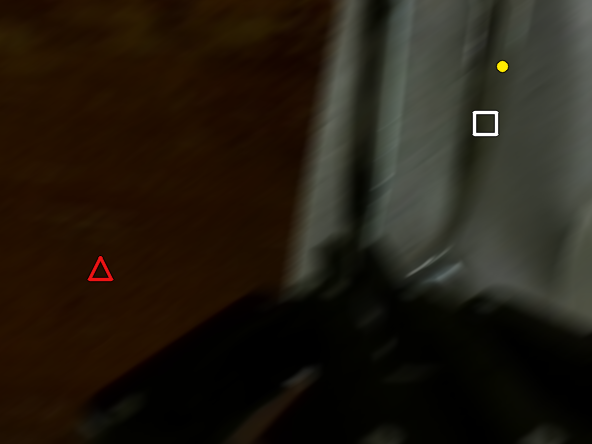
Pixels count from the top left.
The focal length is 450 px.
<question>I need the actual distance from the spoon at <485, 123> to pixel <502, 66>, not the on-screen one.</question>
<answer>21 mm</answer>
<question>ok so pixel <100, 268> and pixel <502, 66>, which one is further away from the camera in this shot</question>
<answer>pixel <100, 268></answer>
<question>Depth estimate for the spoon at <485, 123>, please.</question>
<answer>178 mm</answer>
